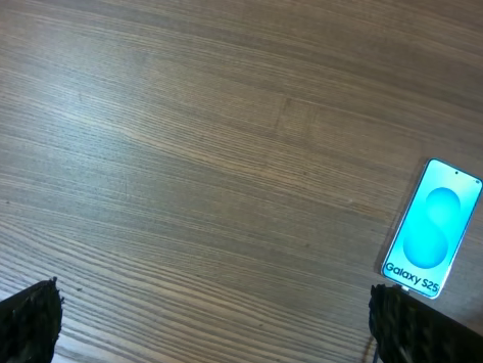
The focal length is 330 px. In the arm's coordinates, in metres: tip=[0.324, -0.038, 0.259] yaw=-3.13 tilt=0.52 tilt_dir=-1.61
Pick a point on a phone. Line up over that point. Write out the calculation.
Phone: pixel (418, 264)
Spot straight below the gripper: (213, 231)
Offset right in the picture ≈ 0.231 m
Offset up in the picture ≈ -0.036 m
Picture right, in the arm's axes = (cos(yaw), sin(yaw)) = (cos(-3.13), sin(-3.13)) = (-1.000, -0.012)
Picture up, in the arm's axes = (-sin(yaw), cos(yaw)) = (0.012, -1.000)
Move = offset right × picture right + offset up × picture up = 0.231 × (-1.000, -0.012) + (-0.036) × (0.012, -1.000) = (-0.231, 0.033) m
Target = tip + move = (0.324, -0.038) + (-0.231, 0.033) = (0.093, -0.005) m
Distance to move = √((-0.231)² + 0.033²) = 0.233 m
Lined up before moving (within 0.02 m)? 0.233 ≥ 0.02, so no
